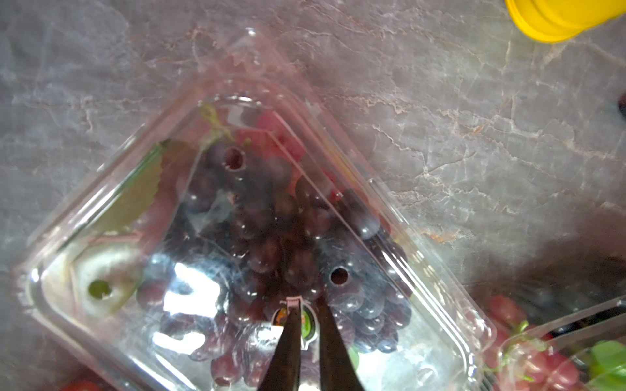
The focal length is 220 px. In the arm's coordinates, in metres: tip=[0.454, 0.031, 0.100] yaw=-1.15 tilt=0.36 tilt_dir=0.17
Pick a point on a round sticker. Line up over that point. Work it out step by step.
Round sticker: pixel (307, 322)
Spot straight below the gripper: (311, 318)
Gap right in the image: about -0.001 m
Gap up in the image: about -0.001 m
Image right, in the arm's axes = (cos(yaw), sin(yaw)) = (cos(-1.15), sin(-1.15)) = (0.408, -0.913)
Image up, in the arm's axes = (-sin(yaw), cos(yaw)) = (0.913, 0.408)
Move = gap right * image right + gap up * image up = -0.001 * (0.408, -0.913) + (-0.001) * (0.913, 0.408) = (-0.001, 0.001) m
Target = tip + move = (0.454, 0.031) + (-0.001, 0.001) = (0.453, 0.032) m
Distance to move = sqrt((-0.001)^2 + 0.001^2) = 0.001 m
Lined up before moving (within 0.02 m)? 0.001 < 0.02, so yes
